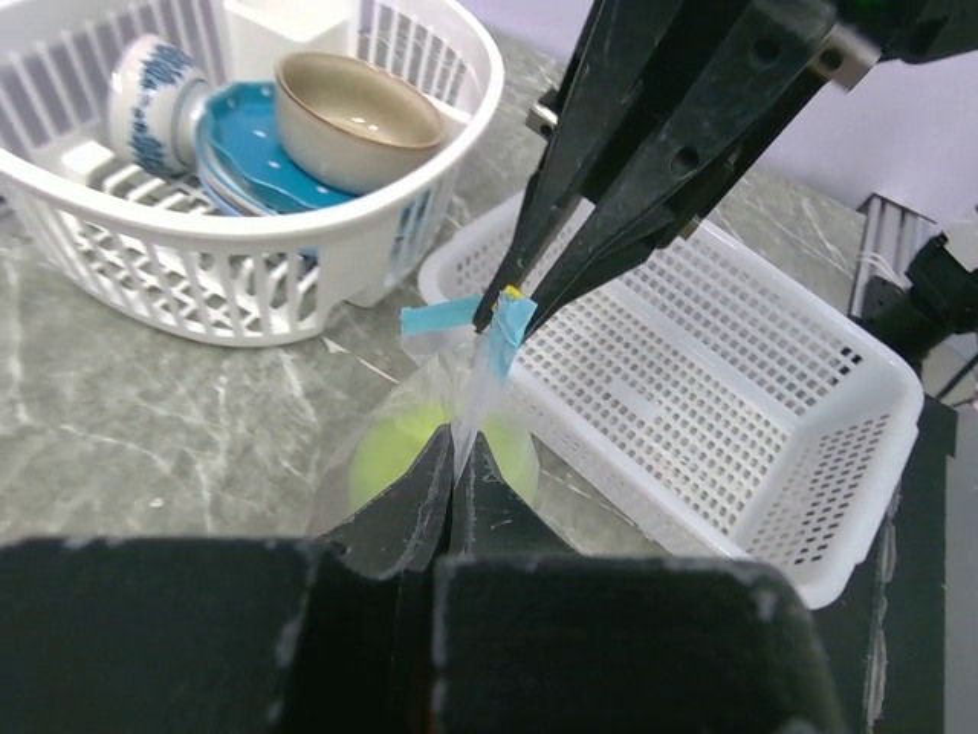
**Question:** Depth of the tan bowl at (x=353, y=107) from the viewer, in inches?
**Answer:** 21.9

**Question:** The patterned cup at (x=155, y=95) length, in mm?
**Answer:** 103

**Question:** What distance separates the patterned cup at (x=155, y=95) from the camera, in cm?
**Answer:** 47.6

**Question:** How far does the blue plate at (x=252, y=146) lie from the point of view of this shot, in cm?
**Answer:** 49.6

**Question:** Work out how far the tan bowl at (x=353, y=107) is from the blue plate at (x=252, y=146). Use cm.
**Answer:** 11.0

